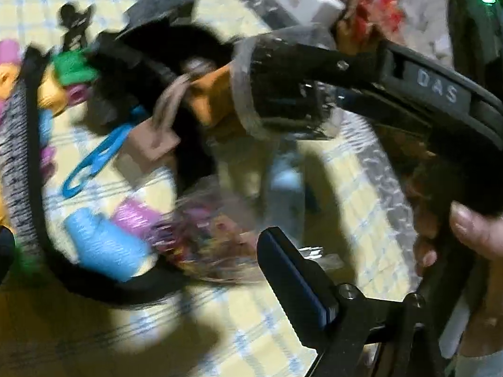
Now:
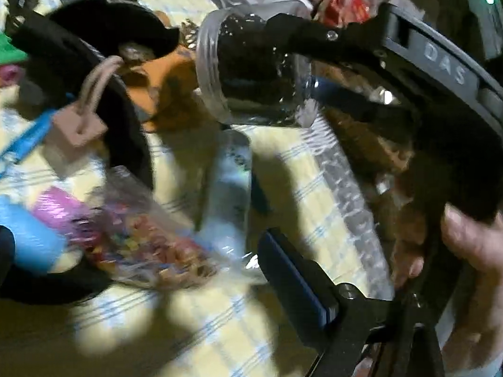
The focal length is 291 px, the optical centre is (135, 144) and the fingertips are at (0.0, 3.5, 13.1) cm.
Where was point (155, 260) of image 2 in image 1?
[231, 254]
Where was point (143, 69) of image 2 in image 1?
[202, 82]
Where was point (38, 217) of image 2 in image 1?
[119, 225]
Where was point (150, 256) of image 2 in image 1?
[227, 251]
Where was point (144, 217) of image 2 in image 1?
[225, 219]
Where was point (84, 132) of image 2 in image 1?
[158, 146]
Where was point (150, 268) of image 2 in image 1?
[225, 265]
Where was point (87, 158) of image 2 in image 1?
[158, 169]
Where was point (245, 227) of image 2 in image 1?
[301, 225]
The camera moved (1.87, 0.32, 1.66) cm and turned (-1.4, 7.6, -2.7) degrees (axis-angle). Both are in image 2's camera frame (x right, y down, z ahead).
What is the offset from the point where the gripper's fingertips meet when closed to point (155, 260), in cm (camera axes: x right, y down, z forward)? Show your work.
Match in image 1: (231, 254)
Lens distortion: too large to triangulate
Depth by eye ≈ 12.2 cm
Right of the camera ≈ 0.9 cm
Down from the camera ≈ 5.1 cm
Offset = (right, down, depth) - fingertips = (0.9, 5.1, 12.2) - (0.0, 3.5, 13.1) = (0.9, 1.6, -0.9) cm
Is that point where the fingertips would close? maybe
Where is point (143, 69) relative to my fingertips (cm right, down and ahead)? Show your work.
Match in image 1: (202, 82)
Lens distortion: small
With the camera's turn undone = (202, 82) rotated by (1.4, -7.6, 2.7) degrees = (166, 78)
Shift in x = 166 - 143 = 23 px
Pixels from centre = 166 - 135 = 31 px
Depth = (focal length * move right - pixels from centre * move ahead) / shift = (291 * 1.87 - 31 * 1.66) / 23 = (544.17 - 51.46) / 23 = 492.71 / 23 = 21.4 cm
Right of the camera ≈ 0.6 cm
Down from the camera ≈ -5.7 cm
Offset = (right, down, depth) - fingertips = (0.6, -5.7, 21.4) - (0.0, 3.5, 13.1) = (0.6, -9.2, 8.3) cm
Is that point where the fingertips would close? no
